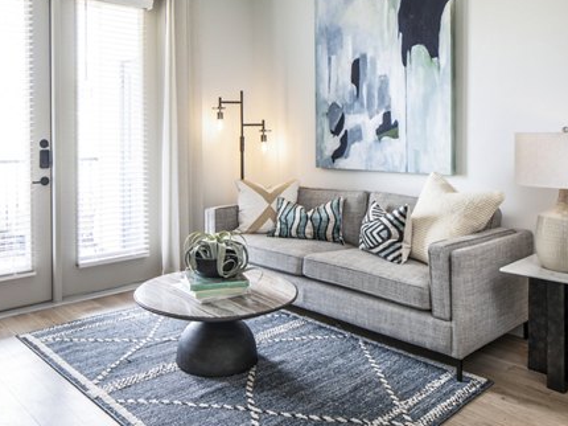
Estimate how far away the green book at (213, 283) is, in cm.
258.0
